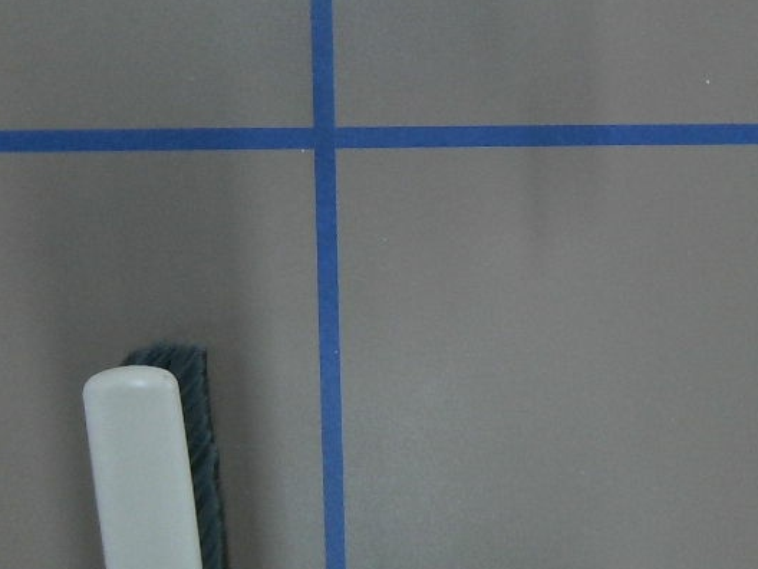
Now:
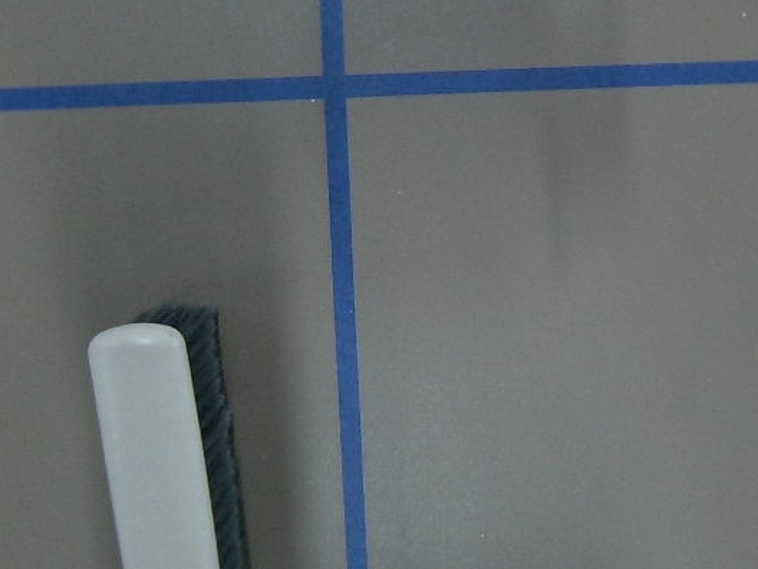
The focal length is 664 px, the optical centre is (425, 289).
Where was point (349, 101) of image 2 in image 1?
[338, 151]
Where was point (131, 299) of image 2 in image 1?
[120, 337]
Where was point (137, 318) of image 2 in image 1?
[128, 357]
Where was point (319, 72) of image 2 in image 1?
[310, 124]
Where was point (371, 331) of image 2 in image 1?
[354, 371]
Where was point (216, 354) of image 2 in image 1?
[203, 392]
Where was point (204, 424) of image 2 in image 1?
[192, 462]
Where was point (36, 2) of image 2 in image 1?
[34, 47]
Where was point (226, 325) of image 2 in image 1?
[213, 364]
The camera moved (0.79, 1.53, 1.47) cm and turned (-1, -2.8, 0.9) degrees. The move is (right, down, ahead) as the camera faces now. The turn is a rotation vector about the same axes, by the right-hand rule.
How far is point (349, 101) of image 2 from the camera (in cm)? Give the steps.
Same point in image 1: (338, 151)
Lens distortion: small
Without the rotation = (338, 151) rotated by (1, 2.8, -0.9) degrees = (368, 141)
Parallax in y = 141 − 101 = 40 px
Pixels from centre = 141 − 289 = -148 px
Depth = (focal length × move down − pixels from centre × move ahead) / parallax = (664 × 1.53 − (-148) × 1.47) / 40 = (1015.92 − (-217.56)) / 40 = 1233.48 / 40 = 30.8 cm
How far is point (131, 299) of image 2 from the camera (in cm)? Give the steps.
Same point in image 1: (120, 337)
Lens distortion: small
Without the rotation = (120, 337) rotated by (1, 2.8, -0.9) degrees = (159, 329)
Parallax in y = 329 − 299 = 30 px
Pixels from centre = 329 − 289 = 40 px
Depth = (focal length × move down − pixels from centre × move ahead) / parallax = (664 × 1.53 − 40 × 1.47) / 30 = (1015.92 − 58.8) / 30 = 957.12 / 30 = 31.9 cm
